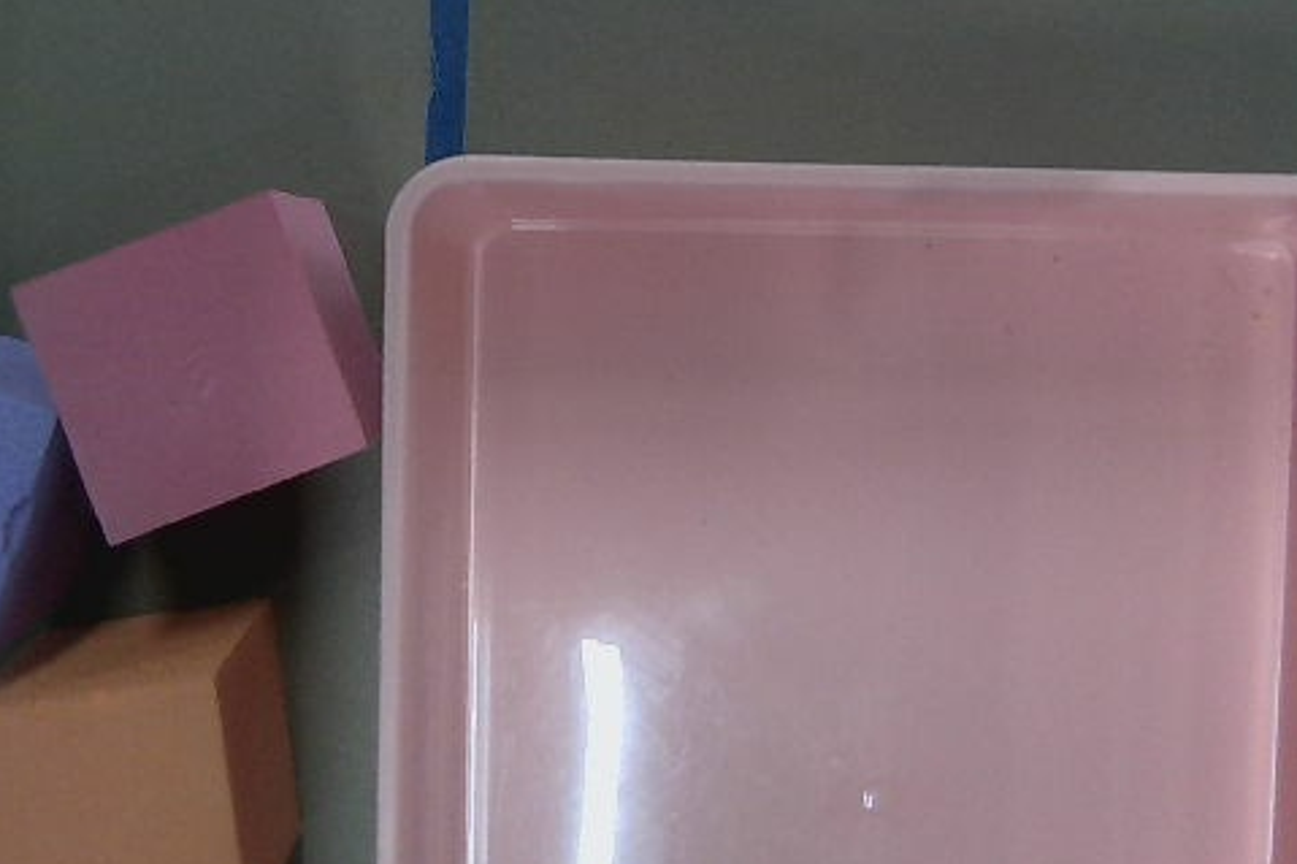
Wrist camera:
The magenta cube seen at (209, 358) width in inches?
Answer:
To grasp the magenta cube seen at (209, 358), the gripper must open about 2.8 inches.
